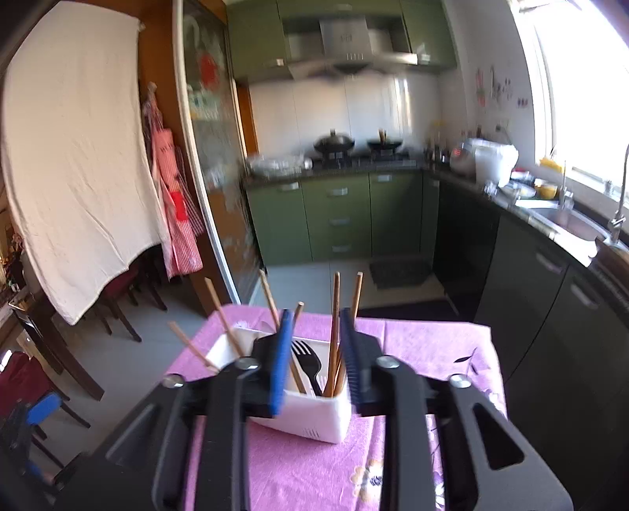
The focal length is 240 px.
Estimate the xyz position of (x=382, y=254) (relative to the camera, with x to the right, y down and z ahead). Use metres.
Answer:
(0.555, -0.042, 1.876)

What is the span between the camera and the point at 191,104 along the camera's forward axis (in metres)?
0.96

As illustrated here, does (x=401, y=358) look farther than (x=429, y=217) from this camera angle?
No

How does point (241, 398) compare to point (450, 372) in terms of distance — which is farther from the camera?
point (450, 372)

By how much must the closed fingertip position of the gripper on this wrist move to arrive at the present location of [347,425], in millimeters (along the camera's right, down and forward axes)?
(44, 176, 126)

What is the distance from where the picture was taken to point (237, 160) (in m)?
1.59

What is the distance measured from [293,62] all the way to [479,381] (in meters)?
1.89

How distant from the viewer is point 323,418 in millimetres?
198

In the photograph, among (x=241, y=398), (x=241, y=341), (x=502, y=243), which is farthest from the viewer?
(x=502, y=243)

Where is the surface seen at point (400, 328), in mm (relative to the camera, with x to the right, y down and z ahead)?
(166, 130, 421)

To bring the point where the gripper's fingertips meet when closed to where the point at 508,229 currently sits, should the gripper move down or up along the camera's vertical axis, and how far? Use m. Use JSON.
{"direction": "up", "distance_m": 0.149}

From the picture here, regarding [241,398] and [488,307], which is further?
[488,307]

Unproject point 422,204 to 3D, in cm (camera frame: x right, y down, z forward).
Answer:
(81.1, -39.9, 162.2)

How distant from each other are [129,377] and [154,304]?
817 mm

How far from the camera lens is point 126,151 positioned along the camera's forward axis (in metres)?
0.86

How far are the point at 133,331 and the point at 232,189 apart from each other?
1286 millimetres

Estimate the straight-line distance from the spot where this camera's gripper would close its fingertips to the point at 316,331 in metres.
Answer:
0.34

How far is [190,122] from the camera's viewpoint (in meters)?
0.93

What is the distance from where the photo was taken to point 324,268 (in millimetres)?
1989

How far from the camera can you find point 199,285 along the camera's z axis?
1.41 meters

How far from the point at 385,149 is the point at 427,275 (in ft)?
3.29

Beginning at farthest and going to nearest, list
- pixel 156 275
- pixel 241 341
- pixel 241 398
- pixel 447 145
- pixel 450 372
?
1. pixel 156 275
2. pixel 447 145
3. pixel 450 372
4. pixel 241 341
5. pixel 241 398

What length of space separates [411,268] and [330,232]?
68.9 cm

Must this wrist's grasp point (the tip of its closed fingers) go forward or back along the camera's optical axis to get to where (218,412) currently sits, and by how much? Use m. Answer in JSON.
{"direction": "back", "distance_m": 0.075}

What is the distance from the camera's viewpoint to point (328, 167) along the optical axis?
165.8cm

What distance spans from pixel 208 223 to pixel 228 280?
357 mm

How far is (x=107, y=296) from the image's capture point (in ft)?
4.01
